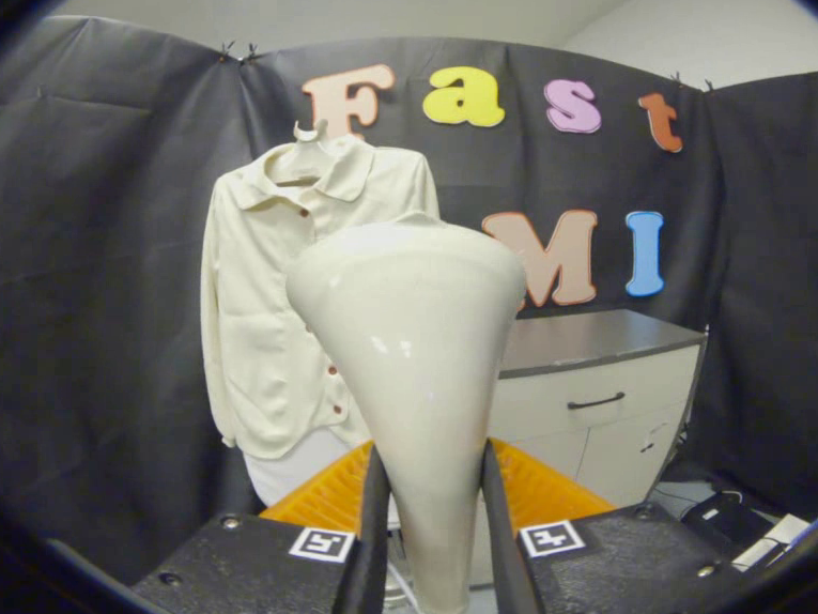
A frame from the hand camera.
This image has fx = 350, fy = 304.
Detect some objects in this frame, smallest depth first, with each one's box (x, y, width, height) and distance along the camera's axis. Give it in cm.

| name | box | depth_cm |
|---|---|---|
| cream button shirt | [201, 135, 237, 325] | 52.6 |
| yellow letter | [302, 64, 93, 75] | 80.7 |
| yellow letter | [423, 66, 83, 61] | 84.4 |
| purple letter | [544, 79, 57, 55] | 87.7 |
| brown letter | [638, 93, 45, 60] | 89.4 |
| yellow letter | [482, 210, 116, 97] | 94.8 |
| blue letter | [626, 212, 38, 85] | 99.4 |

